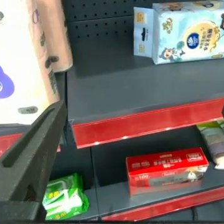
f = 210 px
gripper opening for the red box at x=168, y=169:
12 cm
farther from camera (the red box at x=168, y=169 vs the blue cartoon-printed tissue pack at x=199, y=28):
the red box
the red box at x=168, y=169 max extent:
24 cm
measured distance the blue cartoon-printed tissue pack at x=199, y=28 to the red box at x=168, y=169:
38 cm
